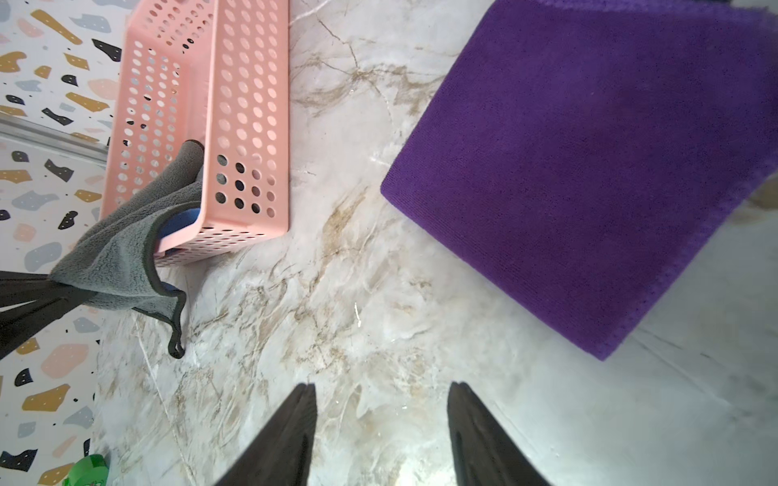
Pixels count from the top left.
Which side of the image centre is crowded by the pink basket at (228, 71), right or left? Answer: Left
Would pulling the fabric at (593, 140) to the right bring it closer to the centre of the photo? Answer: No
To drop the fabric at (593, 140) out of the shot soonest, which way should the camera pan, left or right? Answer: Left
